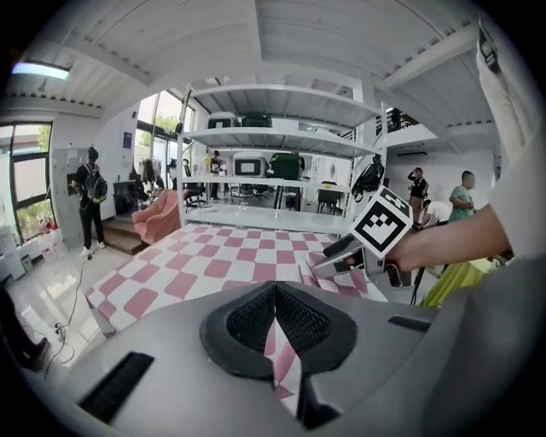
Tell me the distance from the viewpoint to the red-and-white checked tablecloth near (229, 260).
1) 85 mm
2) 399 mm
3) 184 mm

2

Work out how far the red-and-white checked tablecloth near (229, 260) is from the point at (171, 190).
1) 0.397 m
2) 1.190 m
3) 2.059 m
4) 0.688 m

3

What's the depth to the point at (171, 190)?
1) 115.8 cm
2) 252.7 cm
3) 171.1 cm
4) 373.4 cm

3

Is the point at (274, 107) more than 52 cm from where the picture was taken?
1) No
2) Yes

2

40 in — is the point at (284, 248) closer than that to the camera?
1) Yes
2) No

1

